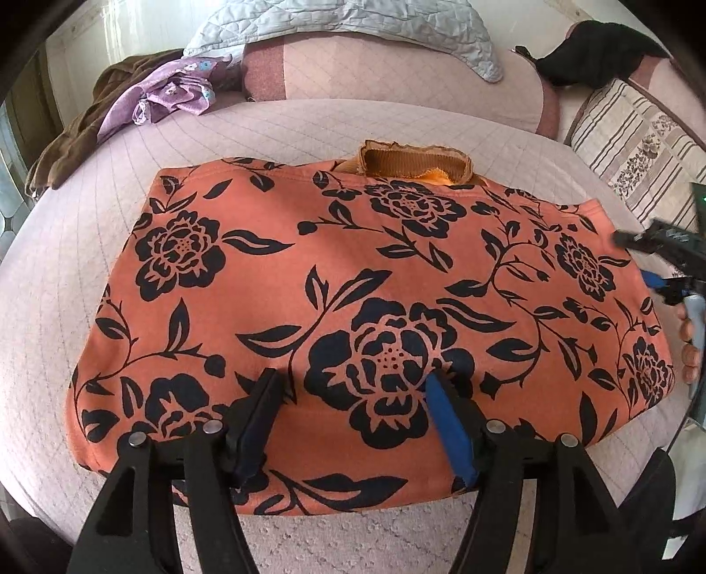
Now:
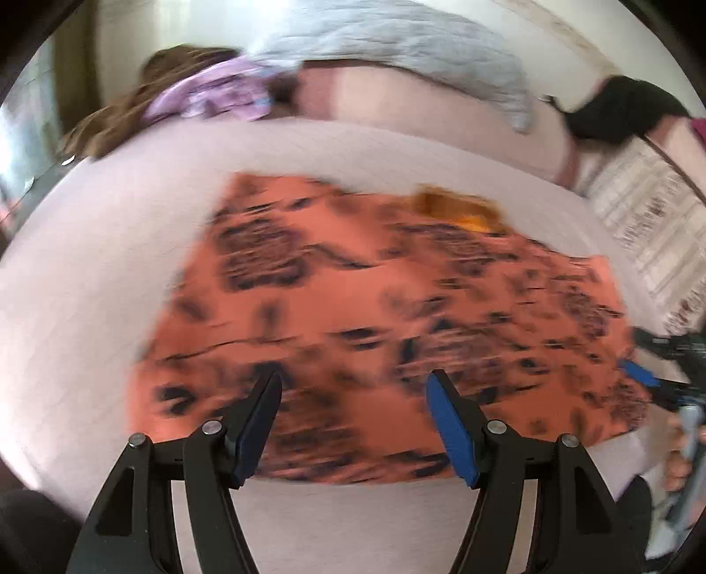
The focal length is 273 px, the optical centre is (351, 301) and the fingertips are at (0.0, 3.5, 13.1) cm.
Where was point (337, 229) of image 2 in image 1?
[256, 208]
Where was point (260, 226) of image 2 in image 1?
[181, 222]
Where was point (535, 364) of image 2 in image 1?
[523, 344]
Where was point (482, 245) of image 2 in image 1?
[444, 200]
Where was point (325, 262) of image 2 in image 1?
[240, 249]
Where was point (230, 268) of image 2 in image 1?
[148, 274]
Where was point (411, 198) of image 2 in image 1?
[355, 159]
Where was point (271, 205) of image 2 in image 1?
[194, 197]
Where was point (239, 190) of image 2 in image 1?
[164, 187]
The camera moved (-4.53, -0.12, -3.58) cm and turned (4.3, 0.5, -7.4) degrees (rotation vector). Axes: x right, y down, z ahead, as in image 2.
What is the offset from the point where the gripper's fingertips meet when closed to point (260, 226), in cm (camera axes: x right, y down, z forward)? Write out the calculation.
Match in image 1: (181, 222)
Lens distortion: too large to triangulate
Depth ≈ 20.4 cm
Right of the camera ≈ -7.3 cm
Down from the camera ≈ -6.0 cm
From the fingertips = (right, down, depth) − fingertips = (-7.3, -6.0, 20.4) − (0.0, 3.5, 13.1) = (-7.3, -9.5, 7.3) cm
Between the fingers? no
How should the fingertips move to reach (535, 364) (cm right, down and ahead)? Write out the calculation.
Match in image 1: (523, 344)
Lens distortion: too large to triangulate
Depth ≈ 16.1 cm
Right of the camera ≈ 13.3 cm
Down from the camera ≈ 4.6 cm
From the fingertips = (right, down, depth) − fingertips = (13.3, 4.6, 16.1) − (0.0, 3.5, 13.1) = (13.3, 1.1, 3.0) cm
Between the fingers? no
